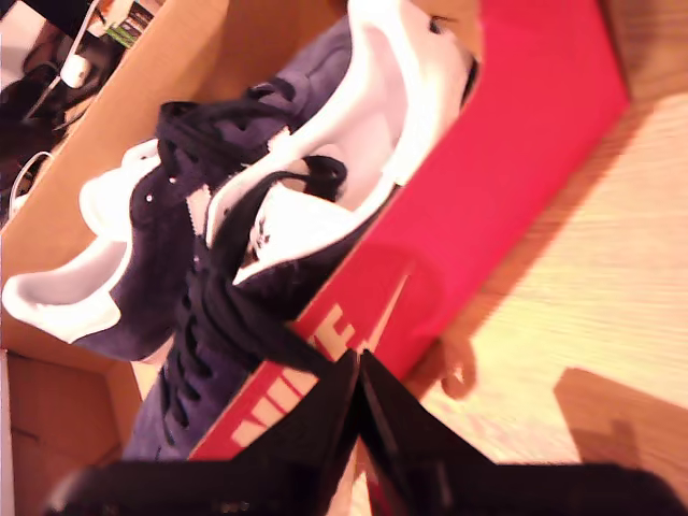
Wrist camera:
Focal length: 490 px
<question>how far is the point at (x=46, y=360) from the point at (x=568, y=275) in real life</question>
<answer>My estimate is 12.8 inches.</answer>
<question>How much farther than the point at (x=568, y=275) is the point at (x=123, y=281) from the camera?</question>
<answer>Roughly 2.3 inches.</answer>
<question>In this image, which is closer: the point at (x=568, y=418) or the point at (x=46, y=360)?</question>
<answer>The point at (x=568, y=418) is the nearer one.</answer>
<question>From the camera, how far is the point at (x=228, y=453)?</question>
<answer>The depth is 7.0 inches.</answer>
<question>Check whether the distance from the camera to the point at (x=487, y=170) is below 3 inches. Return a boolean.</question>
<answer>False</answer>
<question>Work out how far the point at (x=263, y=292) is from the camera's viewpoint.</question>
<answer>Roughly 7.5 inches.</answer>
